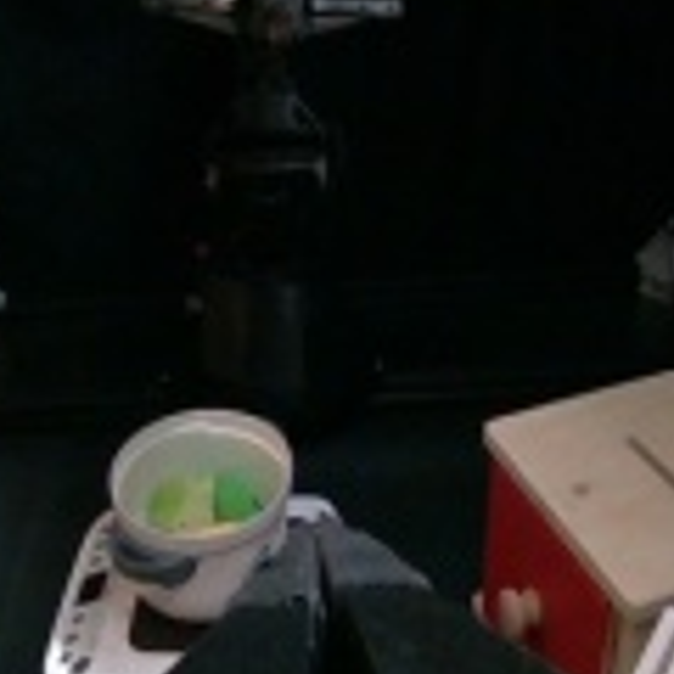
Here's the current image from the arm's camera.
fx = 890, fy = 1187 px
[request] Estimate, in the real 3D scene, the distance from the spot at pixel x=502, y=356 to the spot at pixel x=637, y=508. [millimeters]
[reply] 388
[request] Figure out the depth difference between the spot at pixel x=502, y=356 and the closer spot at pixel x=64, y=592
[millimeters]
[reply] 249
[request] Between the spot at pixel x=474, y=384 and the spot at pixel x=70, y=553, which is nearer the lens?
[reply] spot at pixel x=70, y=553
